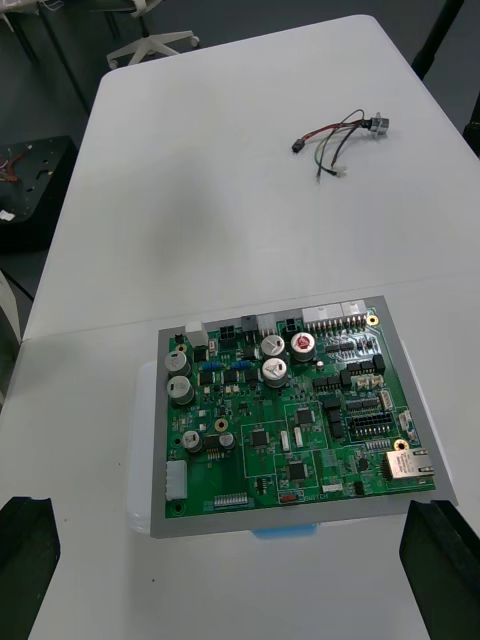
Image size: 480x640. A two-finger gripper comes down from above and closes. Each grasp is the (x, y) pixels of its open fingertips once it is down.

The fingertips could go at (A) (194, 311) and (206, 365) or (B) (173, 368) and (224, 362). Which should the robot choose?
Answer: A

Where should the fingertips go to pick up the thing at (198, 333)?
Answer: [[170, 346], [226, 329]]

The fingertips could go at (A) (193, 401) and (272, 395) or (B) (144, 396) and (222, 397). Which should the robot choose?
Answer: B

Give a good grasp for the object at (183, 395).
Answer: [[146, 398], [221, 389]]

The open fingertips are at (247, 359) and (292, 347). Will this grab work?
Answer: No

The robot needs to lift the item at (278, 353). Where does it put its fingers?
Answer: [[269, 333], [280, 397]]

